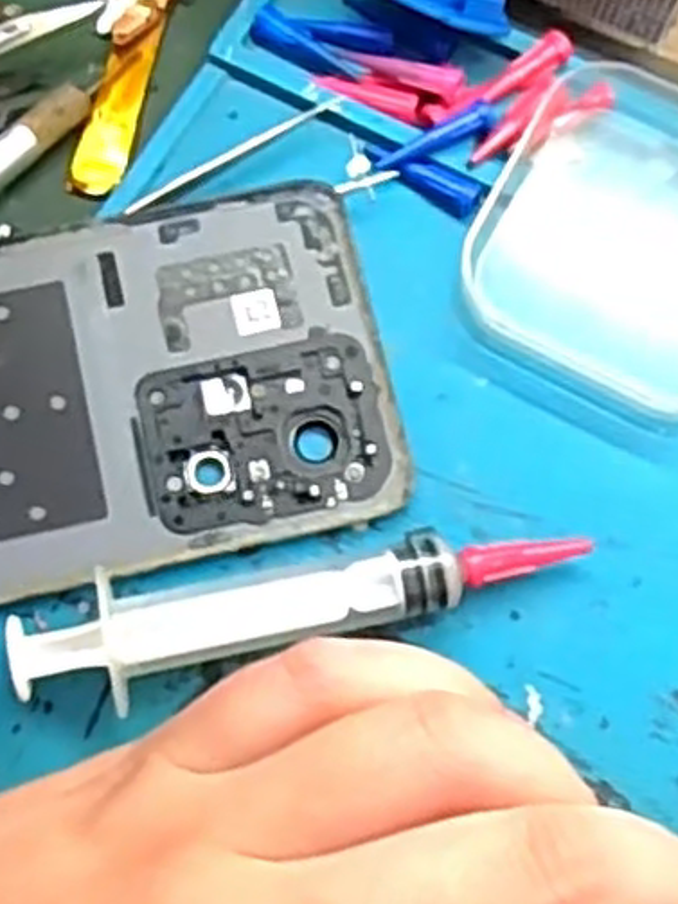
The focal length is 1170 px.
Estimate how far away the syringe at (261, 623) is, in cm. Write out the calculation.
Opposite edges: (20, 701), (519, 542)
Actual size ≈ 9.5 cm
Apparent size = √((519 − 20)² + (701 − 542)²) = 524 px
Distance = focal length × actual size / apparent size = 1170 × 9.5 / 524 = 21.2 cm
